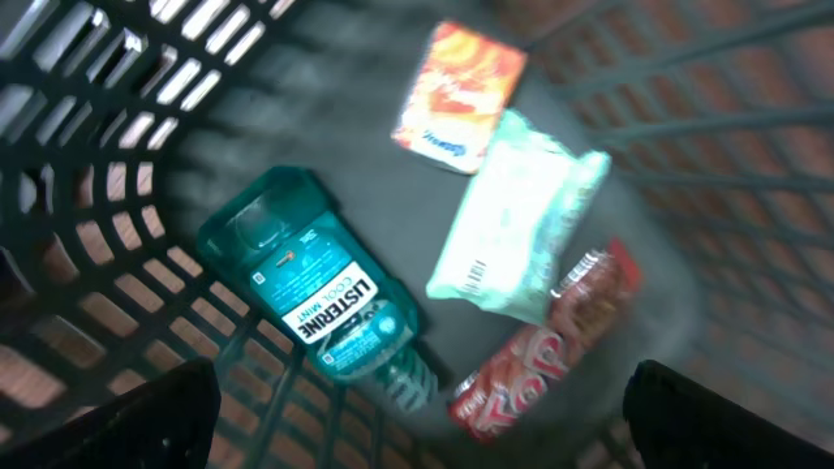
Prompt: Would the teal mouthwash bottle @ (276, 242) be cut away before the middle if you cropped the photo bit by bit from its right side?
Response: no

Prompt: Which way, left or right, should a helper shove the teal mouthwash bottle @ (276, 242), as seen by the camera, so the gap between it and the gripper grows?
Response: left

Prompt: If you spun the picture half a turn, which of the orange packet @ (473, 65) or the teal mouthwash bottle @ (276, 242) would sit higher in the frame?
Response: the teal mouthwash bottle

